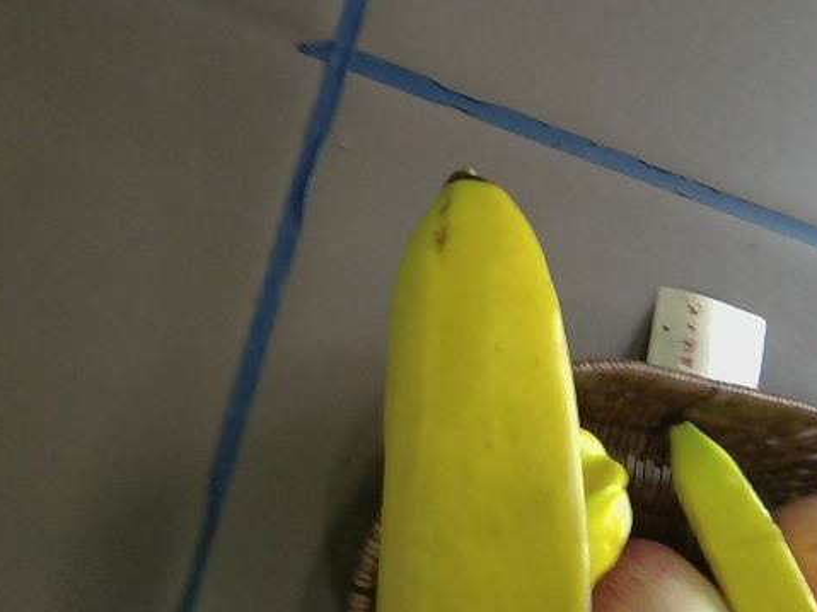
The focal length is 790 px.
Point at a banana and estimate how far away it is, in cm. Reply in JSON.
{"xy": [485, 546], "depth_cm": 11.2}
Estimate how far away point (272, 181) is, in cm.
34.1
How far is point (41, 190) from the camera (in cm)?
31.3
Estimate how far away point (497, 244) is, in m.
0.135
